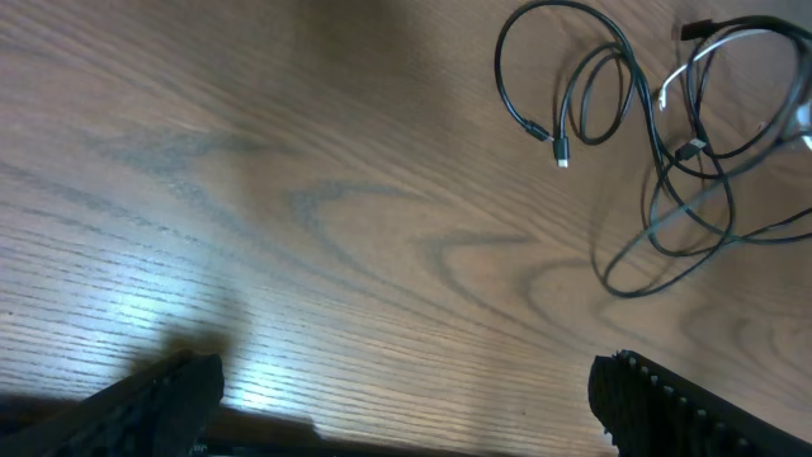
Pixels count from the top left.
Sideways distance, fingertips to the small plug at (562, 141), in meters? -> 0.138 m to the right.
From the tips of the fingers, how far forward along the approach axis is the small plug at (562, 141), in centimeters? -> 29.5 cm.
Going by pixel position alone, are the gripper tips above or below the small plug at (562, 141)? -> Below.
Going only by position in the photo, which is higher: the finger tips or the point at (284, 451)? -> The finger tips.
